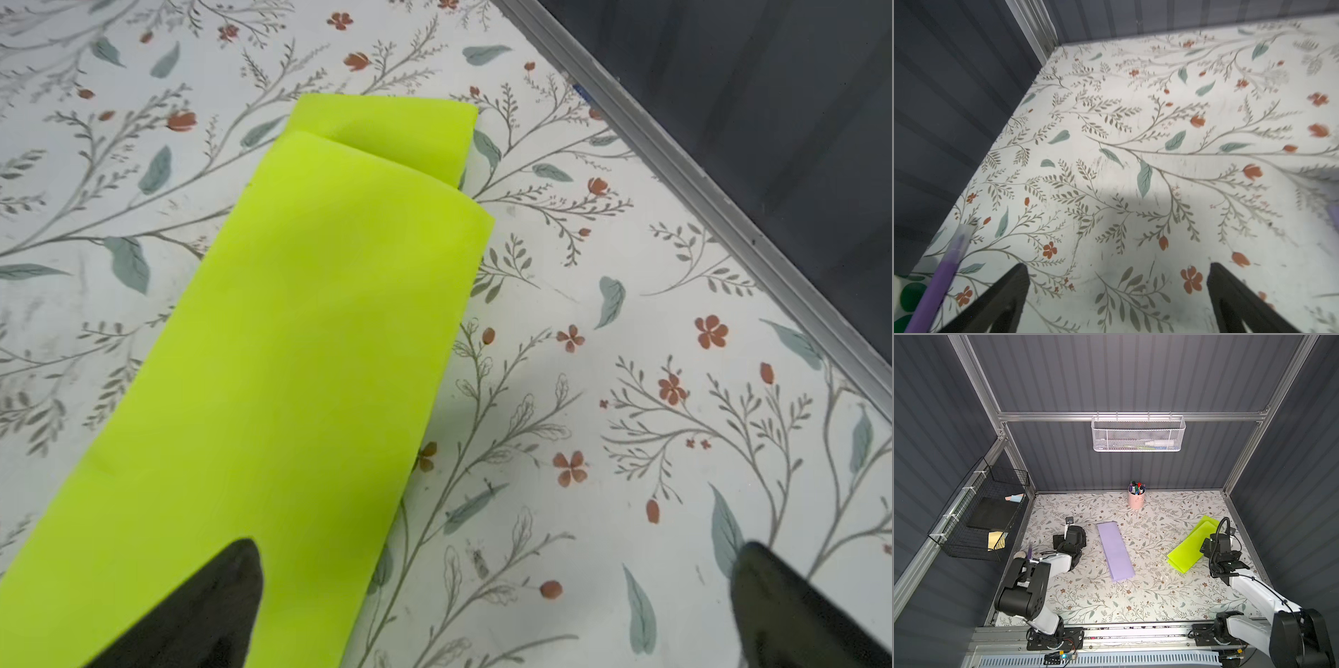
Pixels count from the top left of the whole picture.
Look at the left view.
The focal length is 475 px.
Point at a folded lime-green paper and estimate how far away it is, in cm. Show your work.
Position in the image: (297, 359)
Edge pixels: (133, 381), (386, 538)
Span in pixels = √((386 − 133)² + (538 − 381)²) = 298 px
Physical span ≈ 11.7 cm
Distance = focal length × physical span ÷ span in pixels = 475 × 11.7 ÷ 298 = 18.6 cm
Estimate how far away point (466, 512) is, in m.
0.192
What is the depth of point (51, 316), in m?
0.218
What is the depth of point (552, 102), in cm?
30.3
